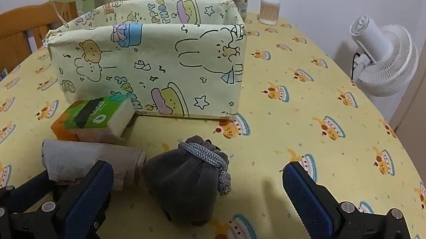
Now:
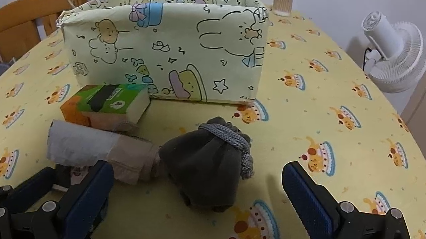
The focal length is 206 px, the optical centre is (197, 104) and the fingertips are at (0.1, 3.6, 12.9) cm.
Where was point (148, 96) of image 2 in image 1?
[133, 112]
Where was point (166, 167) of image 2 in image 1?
[147, 184]
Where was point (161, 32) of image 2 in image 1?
[142, 52]
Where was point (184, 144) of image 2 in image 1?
[163, 163]
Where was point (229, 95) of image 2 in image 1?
[210, 110]
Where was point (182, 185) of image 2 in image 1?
[162, 201]
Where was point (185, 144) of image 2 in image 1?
[164, 163]
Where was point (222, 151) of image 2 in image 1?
[199, 169]
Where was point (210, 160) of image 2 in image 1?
[188, 177]
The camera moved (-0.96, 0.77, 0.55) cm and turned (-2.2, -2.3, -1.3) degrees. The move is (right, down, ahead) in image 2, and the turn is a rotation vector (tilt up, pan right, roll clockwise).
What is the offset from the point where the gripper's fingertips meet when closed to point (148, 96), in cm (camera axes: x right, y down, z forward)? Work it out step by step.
In image 1: (133, 112)
Lens distortion: small
Without the rotation = (133, 112) rotated by (2.2, 2.3, 1.3) degrees = (142, 103)
Parallax in y = 103 - 96 = 7 px, too small to triangulate
Depth by eye ≈ 19.8 cm
Right of the camera = (x - centre x) × depth / focal length = (148 - 197) × 19.8 / 206 = -4.7 cm
Down from the camera = (y - centre y) × depth / focal length = (96 - 104) × 19.8 / 206 = -0.8 cm
Offset = (right, down, depth) - fingertips = (-4.7, -0.8, 19.8) - (0.1, 3.6, 12.9) = (-4.8, -4.4, 6.9) cm
Between the fingers? no
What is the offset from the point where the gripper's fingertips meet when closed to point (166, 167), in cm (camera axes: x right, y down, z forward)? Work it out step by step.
In image 1: (147, 184)
Lens distortion: too large to triangulate
Depth by eye ≈ 12.2 cm
Right of the camera ≈ -2.0 cm
Down from the camera ≈ 3.9 cm
Offset = (right, down, depth) - fingertips = (-2.0, 3.9, 12.2) - (0.1, 3.6, 12.9) = (-2.1, 0.3, -0.7) cm
Between the fingers? maybe
